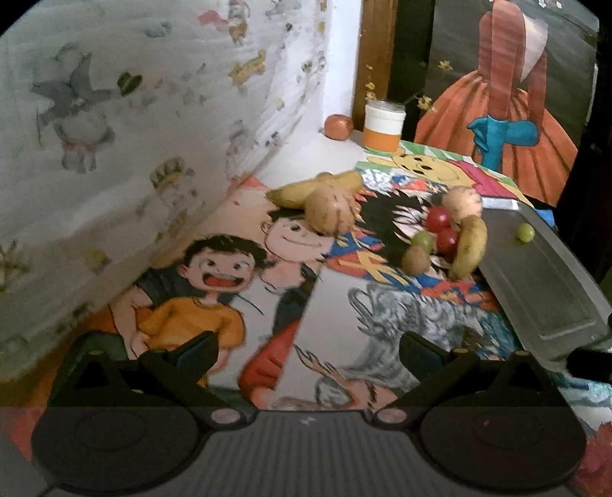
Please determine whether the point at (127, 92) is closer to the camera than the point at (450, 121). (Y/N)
Y.
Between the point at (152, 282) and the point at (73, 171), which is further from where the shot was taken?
point at (152, 282)
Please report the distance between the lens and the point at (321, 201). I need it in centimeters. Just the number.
26.8
